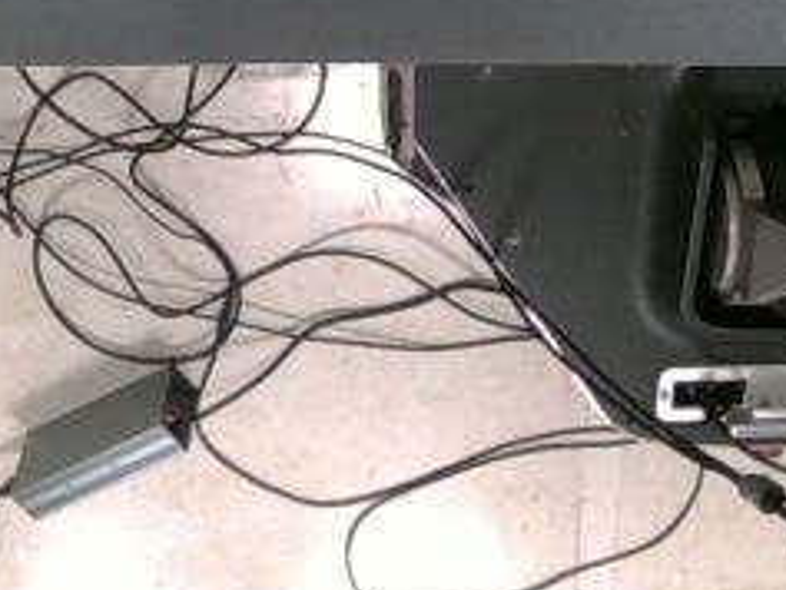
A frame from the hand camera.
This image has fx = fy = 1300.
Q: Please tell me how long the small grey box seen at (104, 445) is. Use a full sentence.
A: The estimated length of the small grey box seen at (104, 445) is 0.234 metres.
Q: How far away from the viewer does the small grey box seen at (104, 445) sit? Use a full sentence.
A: From the lens, the small grey box seen at (104, 445) is about 1.393 metres away.
